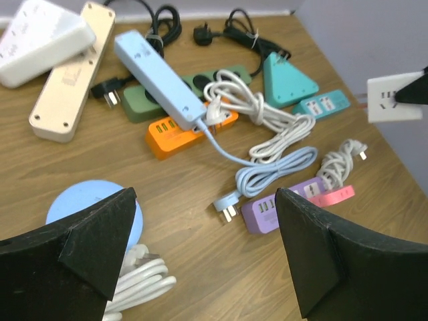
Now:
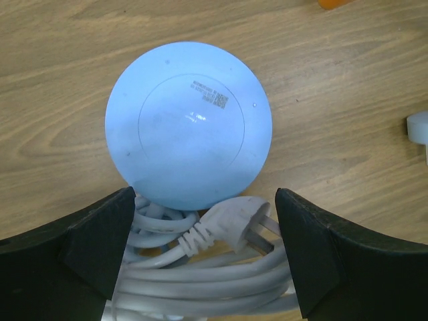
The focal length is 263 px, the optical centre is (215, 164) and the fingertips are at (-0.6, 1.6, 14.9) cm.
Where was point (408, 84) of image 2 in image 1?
[209, 187]
